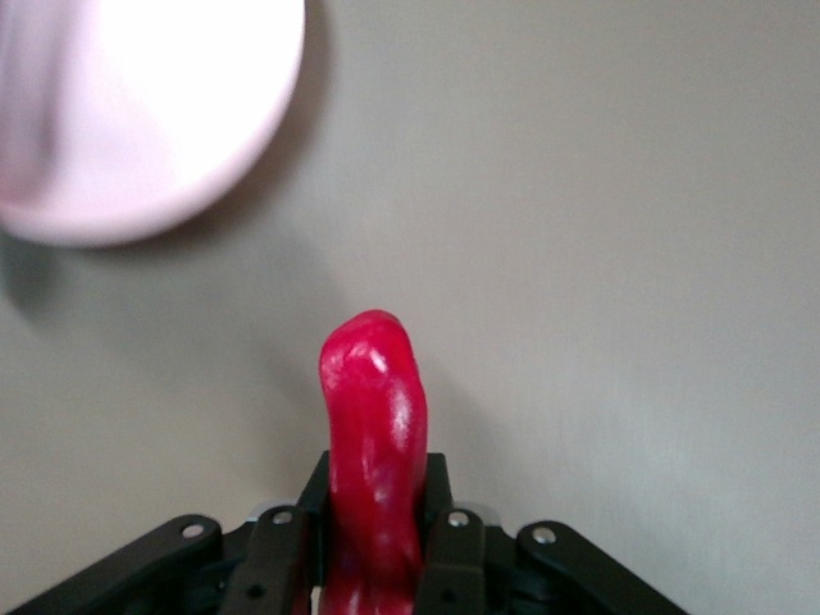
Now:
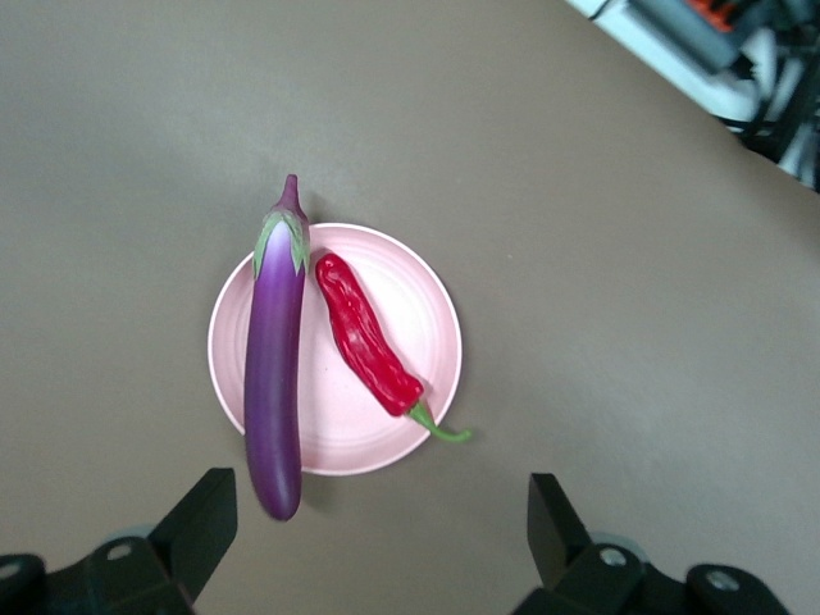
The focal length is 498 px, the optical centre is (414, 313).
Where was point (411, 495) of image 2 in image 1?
[194, 302]
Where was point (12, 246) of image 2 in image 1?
out of view
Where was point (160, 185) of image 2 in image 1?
out of view
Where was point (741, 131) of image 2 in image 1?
out of view
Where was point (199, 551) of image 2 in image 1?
on the gripper
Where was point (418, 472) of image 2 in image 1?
[212, 262]
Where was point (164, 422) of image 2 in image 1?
out of view
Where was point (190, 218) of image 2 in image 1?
out of view
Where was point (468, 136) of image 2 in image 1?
out of view
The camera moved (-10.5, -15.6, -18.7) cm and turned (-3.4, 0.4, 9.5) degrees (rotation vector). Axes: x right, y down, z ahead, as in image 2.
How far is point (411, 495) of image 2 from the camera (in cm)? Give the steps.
Match in image 1: (194, 302)
Lens distortion: small
With the camera's turn undone = (194, 302) rotated by (3.4, -0.4, -9.5) degrees = (188, 309)
Parallax in x = 188 - 411 = -223 px
Pixels from centre = 188 - 414 = -226 px
Depth = (focal length * move right - pixels from centre * move ahead) / parallax = (498 * (-10.5) - (-226) * (-18.7)) / (-223) = (-5229 - 4226.2) / (-223) = -9455.2 / (-223) = 42.4 cm
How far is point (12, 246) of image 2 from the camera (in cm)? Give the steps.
Match in image 1: out of view, so can't triangulate
Estimated depth ~ 40.4 cm
